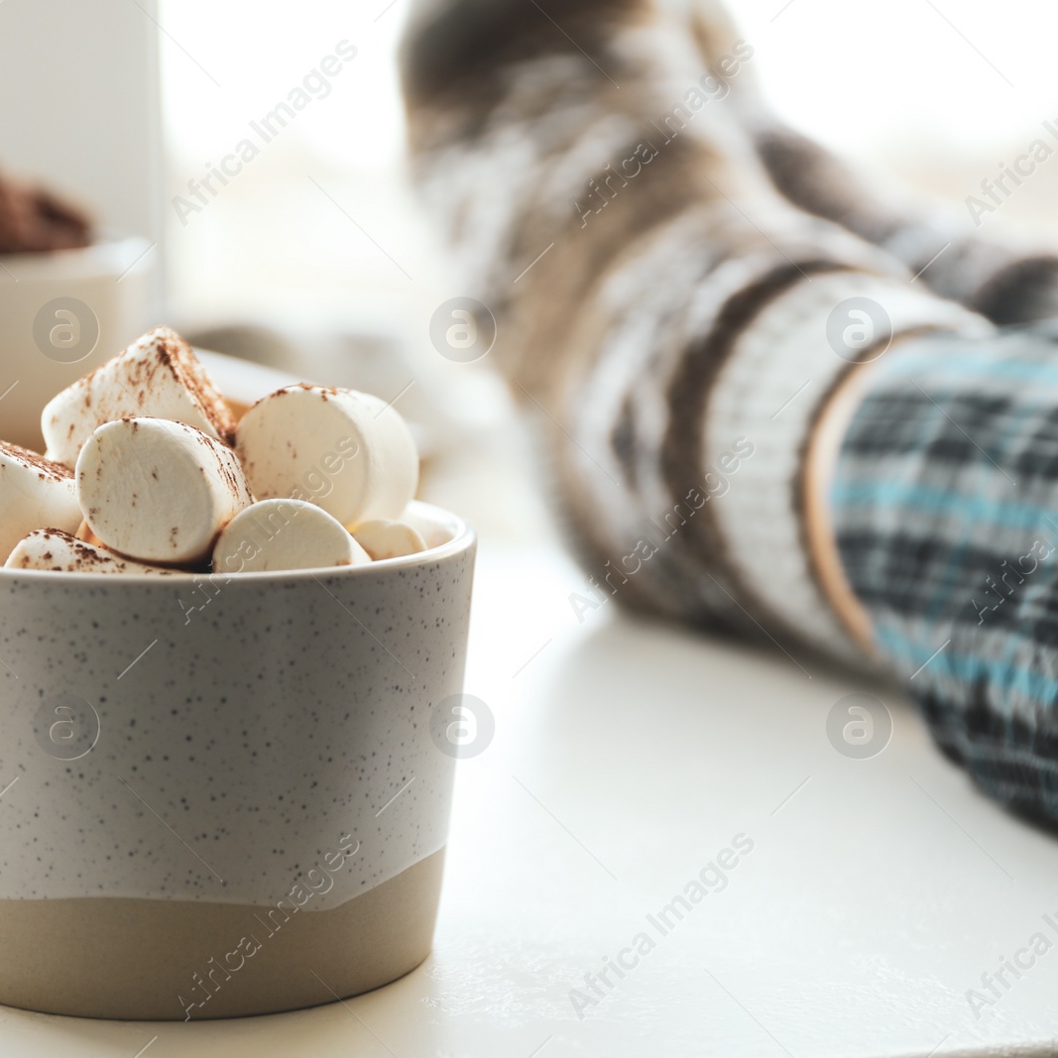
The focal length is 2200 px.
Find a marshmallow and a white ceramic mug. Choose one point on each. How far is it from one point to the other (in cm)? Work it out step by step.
Marshmallow: pixel (137, 394), depth ≈ 36.8 cm
White ceramic mug: pixel (146, 769), depth ≈ 34.3 cm
Offset in the image plane ≈ 6.0 cm
Depth offset = 36.8 - 34.3 = 2.5 cm
Distance = √(offset in the image plane² + depth offset²) = √(6.0² + 2.5²) = 6.5 cm
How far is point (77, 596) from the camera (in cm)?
33.8
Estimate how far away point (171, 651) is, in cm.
33.8
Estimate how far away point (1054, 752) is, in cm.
41.2
